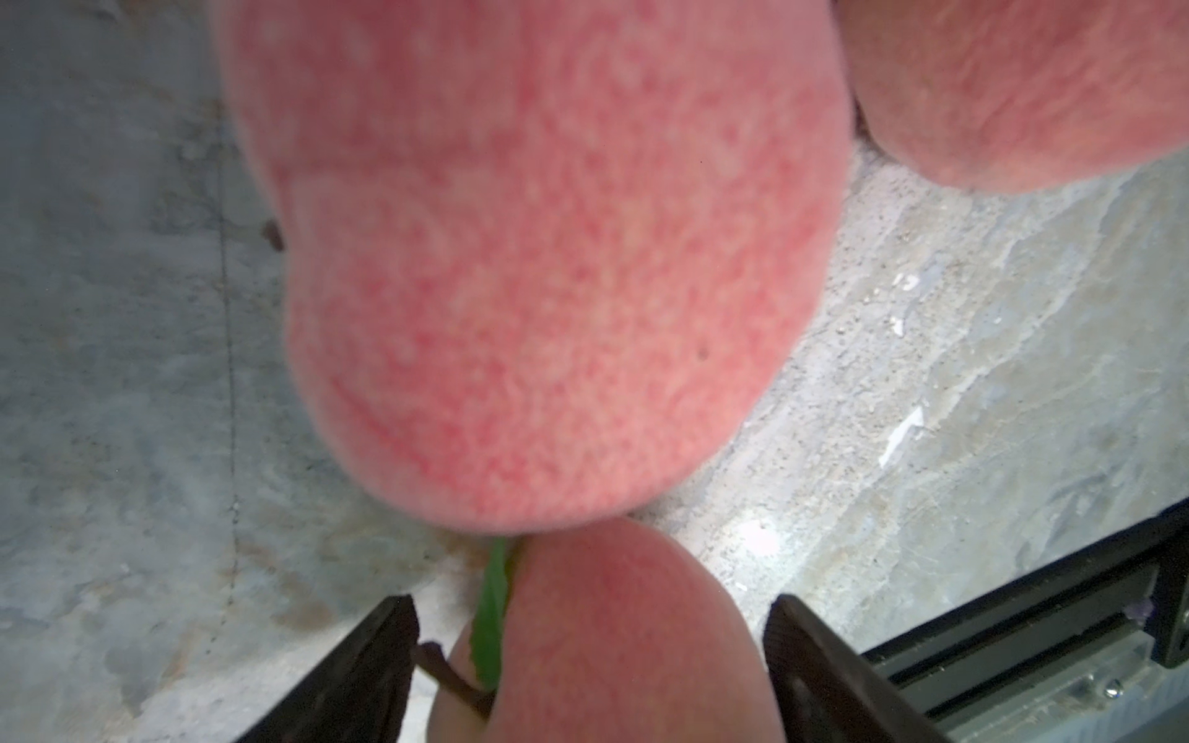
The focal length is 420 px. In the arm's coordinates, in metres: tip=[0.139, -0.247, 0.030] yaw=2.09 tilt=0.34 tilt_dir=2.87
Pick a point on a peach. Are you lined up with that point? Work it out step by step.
Peach: at (1013, 96)
Where the gripper would land: (566, 543)
Error right in the image ~ 0.070 m
Error up in the image ~ 0.097 m
Image right, in the arm's axes = (cos(yaw), sin(yaw)) = (cos(2.09), sin(2.09)) = (-0.496, 0.868)
Image up, in the arm's axes = (-sin(yaw), cos(yaw)) = (-0.868, -0.496)
Move = error right * image right + error up * image up = 0.070 * (-0.496, 0.868) + 0.097 * (-0.868, -0.496) = (-0.119, 0.013) m
Target = tip + move = (0.139, -0.247) + (-0.119, 0.013) = (0.020, -0.234) m
Length of the move = sqrt((-0.119)**2 + 0.013**2) = 0.120 m
Lined up (within 0.02 m)? 0.120 >= 0.02, so no
